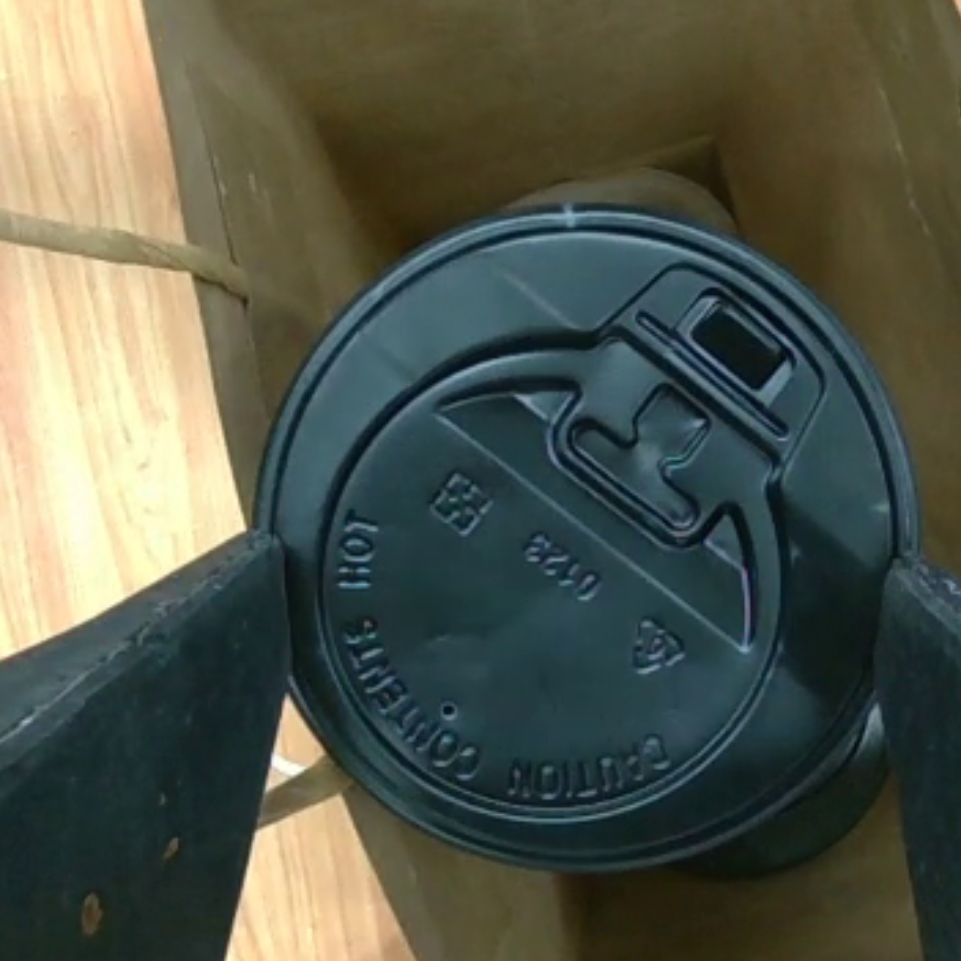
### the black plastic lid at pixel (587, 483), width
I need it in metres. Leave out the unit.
0.078

